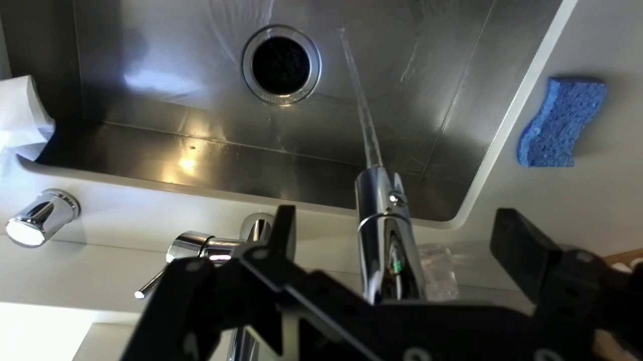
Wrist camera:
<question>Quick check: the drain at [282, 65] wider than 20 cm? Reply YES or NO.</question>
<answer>NO</answer>
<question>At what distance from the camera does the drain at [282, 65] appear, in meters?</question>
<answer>Maybe 0.563 m.</answer>
